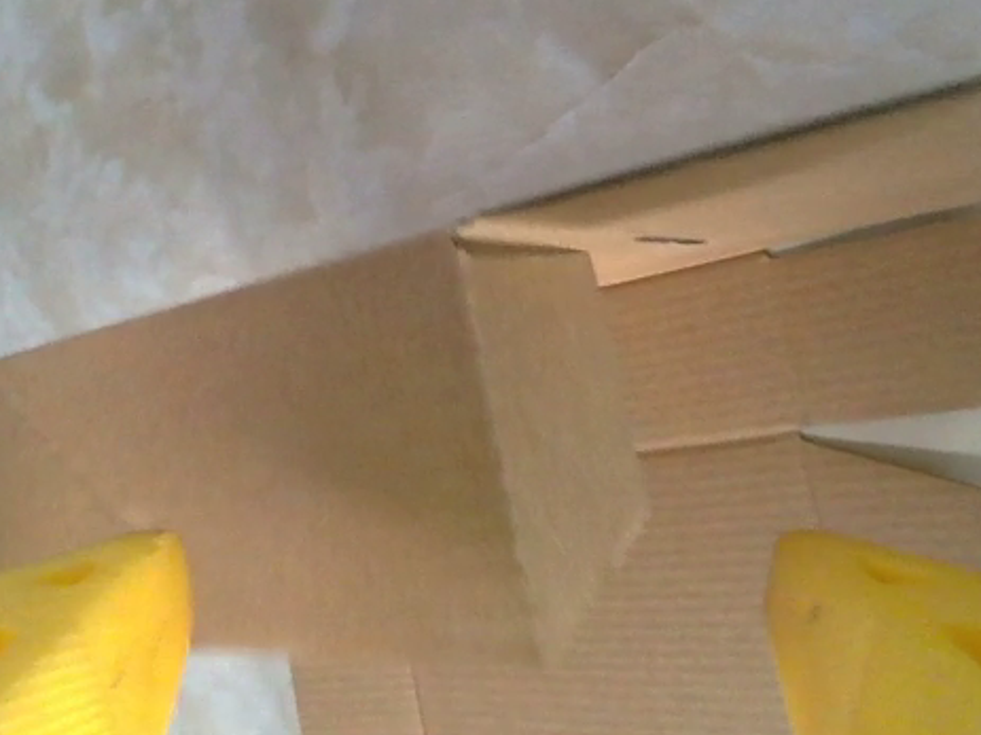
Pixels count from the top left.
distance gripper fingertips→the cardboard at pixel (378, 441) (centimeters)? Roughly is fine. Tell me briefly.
The straight-line distance between the gripper tips and the cardboard at pixel (378, 441) is 2 cm.
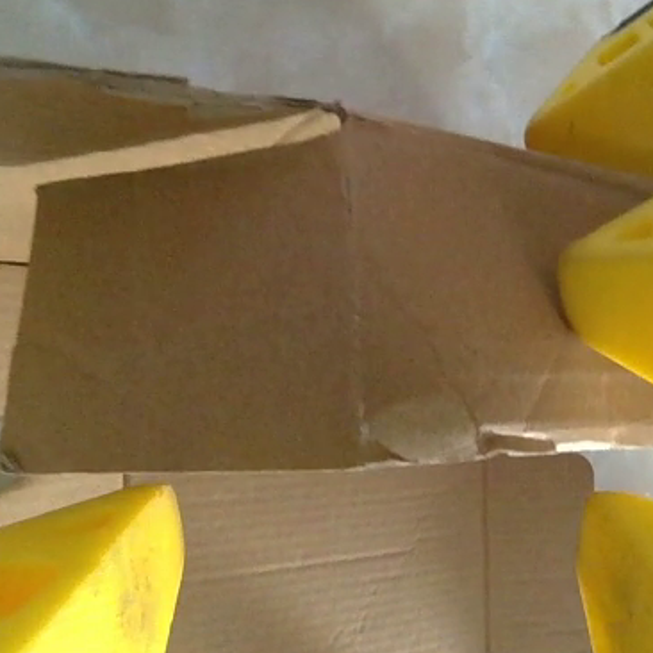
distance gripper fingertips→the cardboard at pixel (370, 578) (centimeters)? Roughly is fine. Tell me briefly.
The straight-line distance between the gripper tips and the cardboard at pixel (370, 578) is 18 cm.
